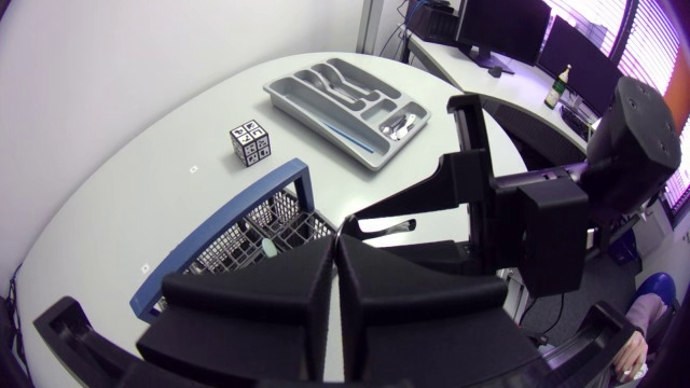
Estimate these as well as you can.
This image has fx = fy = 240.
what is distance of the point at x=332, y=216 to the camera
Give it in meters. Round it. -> about 0.43 m
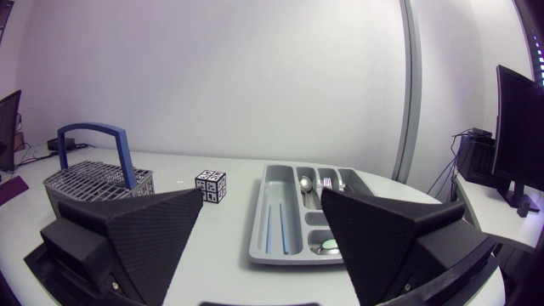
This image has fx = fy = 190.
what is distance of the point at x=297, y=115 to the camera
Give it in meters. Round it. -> about 0.79 m
